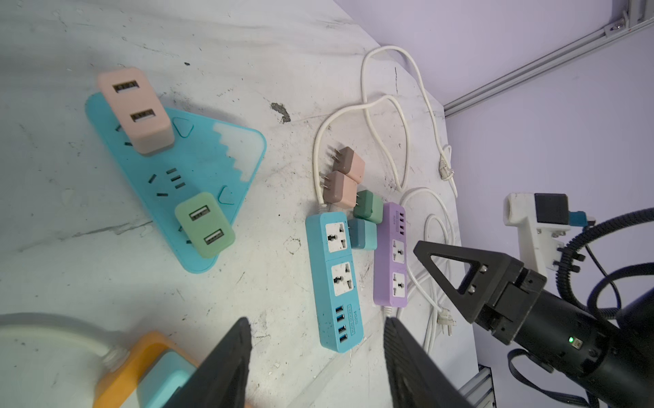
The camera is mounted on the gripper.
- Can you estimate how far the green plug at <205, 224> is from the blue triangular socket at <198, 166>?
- ~6.6 cm
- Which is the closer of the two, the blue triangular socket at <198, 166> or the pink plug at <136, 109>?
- the pink plug
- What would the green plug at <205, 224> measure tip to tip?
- ~4.0 cm
